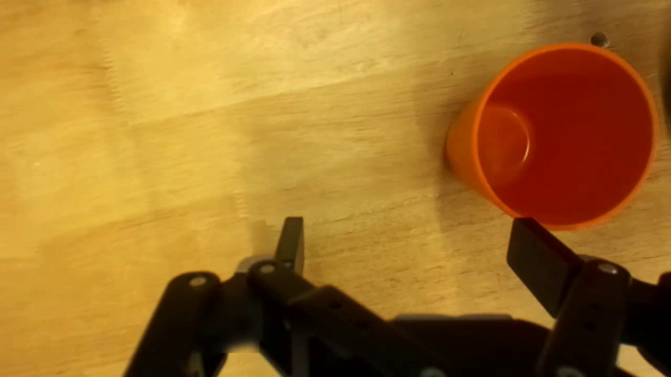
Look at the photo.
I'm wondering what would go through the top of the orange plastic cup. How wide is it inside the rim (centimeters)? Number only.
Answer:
7.0
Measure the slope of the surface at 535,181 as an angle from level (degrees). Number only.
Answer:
85
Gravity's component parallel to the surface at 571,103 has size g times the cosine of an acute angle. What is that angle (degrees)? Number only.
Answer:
3
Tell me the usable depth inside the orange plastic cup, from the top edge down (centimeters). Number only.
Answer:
8.3
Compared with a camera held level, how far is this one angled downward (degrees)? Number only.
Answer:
86
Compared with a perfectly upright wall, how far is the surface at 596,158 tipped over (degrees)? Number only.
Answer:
6
